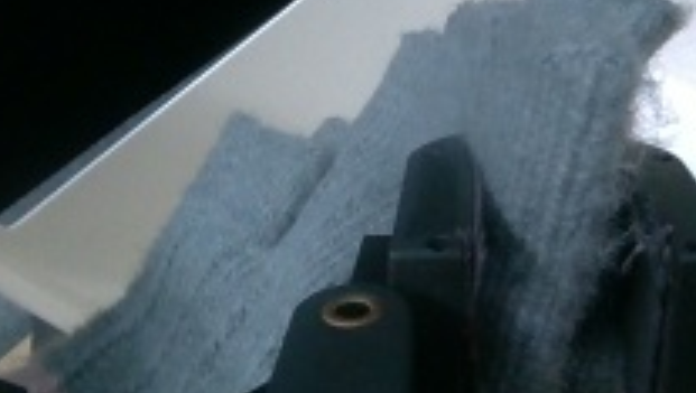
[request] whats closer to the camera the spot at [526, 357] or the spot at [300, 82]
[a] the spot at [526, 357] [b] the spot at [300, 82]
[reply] a
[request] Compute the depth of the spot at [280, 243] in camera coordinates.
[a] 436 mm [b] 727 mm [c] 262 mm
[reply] c
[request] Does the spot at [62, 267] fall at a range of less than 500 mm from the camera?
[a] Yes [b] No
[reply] a
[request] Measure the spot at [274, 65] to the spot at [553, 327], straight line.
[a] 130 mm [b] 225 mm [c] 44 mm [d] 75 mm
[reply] b
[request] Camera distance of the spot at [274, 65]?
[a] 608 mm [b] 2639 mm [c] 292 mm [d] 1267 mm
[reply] c
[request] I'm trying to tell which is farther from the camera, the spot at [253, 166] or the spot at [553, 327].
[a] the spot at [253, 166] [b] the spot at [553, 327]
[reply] a
